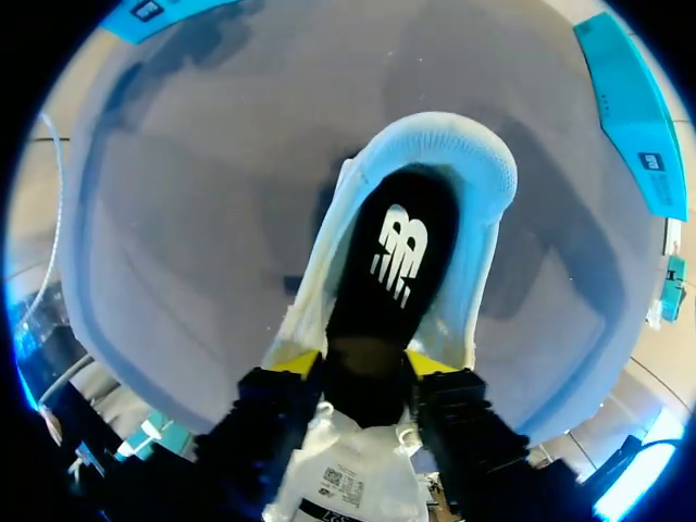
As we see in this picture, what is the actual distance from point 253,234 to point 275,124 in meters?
0.09

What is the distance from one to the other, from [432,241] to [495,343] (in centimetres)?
15.8

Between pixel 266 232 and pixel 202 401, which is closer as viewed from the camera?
pixel 266 232

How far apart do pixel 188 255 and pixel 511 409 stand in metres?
0.46

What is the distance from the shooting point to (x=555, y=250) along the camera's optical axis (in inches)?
7.22

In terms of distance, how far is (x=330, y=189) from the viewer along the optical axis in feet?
0.53

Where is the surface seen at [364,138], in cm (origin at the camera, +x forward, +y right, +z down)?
(15.3, 0.1, -9.7)

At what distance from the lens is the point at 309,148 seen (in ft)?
0.50

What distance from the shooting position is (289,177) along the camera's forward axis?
0.16 meters

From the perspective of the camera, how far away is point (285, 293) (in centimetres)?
17.9

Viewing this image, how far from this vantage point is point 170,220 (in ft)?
0.51

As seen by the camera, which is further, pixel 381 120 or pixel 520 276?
pixel 520 276

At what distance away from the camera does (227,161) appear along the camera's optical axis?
0.491 feet

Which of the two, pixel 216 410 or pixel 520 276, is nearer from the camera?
pixel 520 276

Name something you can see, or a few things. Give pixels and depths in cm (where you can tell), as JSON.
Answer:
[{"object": "shoe", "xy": [457, 163]}, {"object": "dark insole", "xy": [395, 255], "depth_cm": 13.4}, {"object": "labelled tongue", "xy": [342, 480]}]

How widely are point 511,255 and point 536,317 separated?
9.3cm

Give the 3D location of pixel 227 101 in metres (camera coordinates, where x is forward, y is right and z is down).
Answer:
(0.134, -0.119, -0.146)

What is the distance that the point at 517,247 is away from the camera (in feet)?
0.59
